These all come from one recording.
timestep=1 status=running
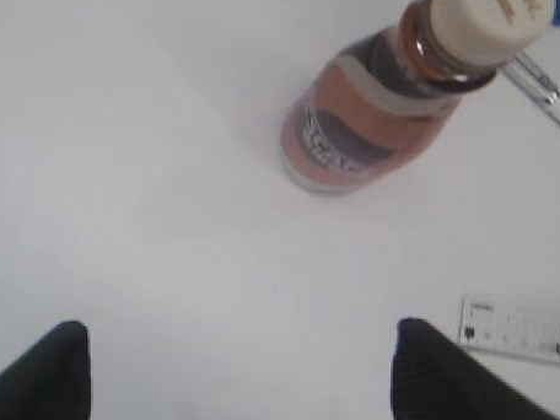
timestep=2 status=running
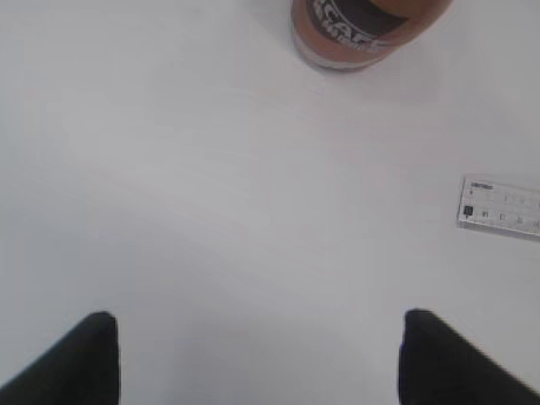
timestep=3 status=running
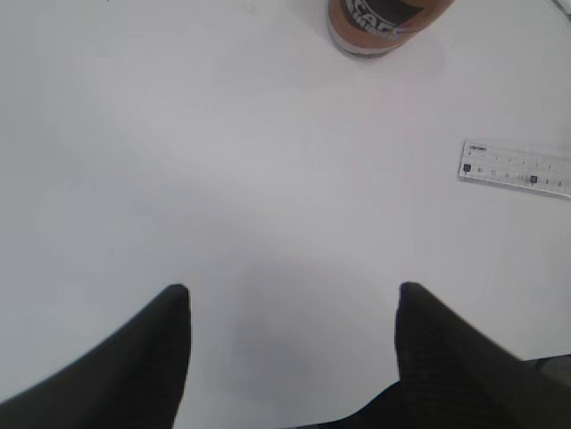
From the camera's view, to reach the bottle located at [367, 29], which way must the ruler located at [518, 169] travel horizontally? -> left
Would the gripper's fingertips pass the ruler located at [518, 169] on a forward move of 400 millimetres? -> Yes.
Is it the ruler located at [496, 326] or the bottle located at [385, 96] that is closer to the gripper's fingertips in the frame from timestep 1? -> bottle
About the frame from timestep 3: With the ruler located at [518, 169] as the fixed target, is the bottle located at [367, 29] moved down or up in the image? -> down
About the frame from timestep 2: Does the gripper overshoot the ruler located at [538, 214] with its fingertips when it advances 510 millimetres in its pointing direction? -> Yes.
